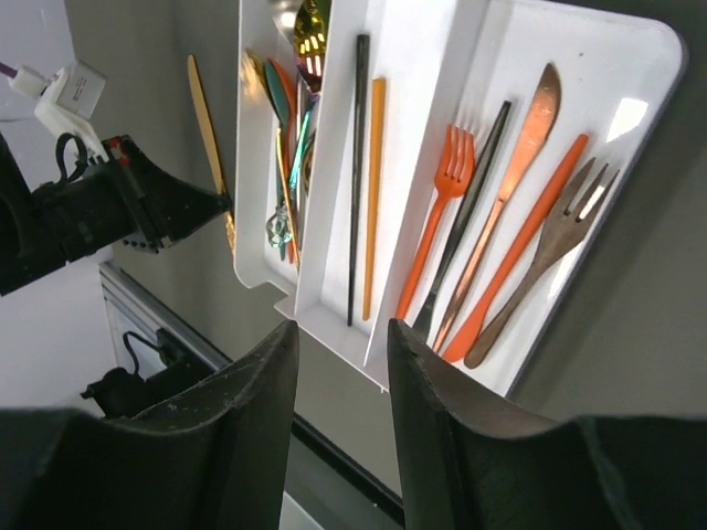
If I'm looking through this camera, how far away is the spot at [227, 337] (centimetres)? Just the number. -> 55.7
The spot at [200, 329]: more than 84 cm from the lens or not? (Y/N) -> N
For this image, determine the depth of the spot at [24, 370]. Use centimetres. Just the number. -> 76.8
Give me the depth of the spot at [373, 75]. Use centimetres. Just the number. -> 28.8
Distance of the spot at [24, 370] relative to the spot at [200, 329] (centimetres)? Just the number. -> 42.5
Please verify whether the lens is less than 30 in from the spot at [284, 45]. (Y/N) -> Y
